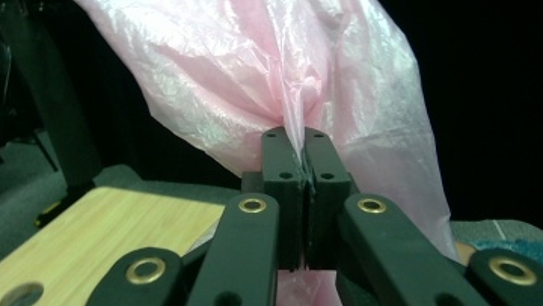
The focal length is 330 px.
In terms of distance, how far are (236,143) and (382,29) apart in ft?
0.245

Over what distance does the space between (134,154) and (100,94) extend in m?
0.304

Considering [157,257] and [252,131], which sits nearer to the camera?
[157,257]

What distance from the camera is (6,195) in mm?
1681

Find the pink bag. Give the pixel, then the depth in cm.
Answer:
[264, 53], 12.3 cm

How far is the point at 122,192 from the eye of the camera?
2.066ft

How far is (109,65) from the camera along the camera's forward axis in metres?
1.321

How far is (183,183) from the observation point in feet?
5.179

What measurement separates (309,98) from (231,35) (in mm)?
40

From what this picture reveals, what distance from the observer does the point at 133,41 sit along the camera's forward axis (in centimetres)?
12.7

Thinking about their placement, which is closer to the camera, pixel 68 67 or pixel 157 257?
pixel 157 257

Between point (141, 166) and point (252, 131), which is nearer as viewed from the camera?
point (252, 131)

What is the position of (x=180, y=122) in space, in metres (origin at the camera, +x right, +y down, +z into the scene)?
(-0.035, -0.012, 0.127)

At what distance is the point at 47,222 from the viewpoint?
58.52 inches

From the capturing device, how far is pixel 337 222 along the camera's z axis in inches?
3.28

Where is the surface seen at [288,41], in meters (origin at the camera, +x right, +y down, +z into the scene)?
(0.006, -0.041, 0.121)

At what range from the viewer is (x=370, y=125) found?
0.410 ft

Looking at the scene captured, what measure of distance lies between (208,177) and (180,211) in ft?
3.193
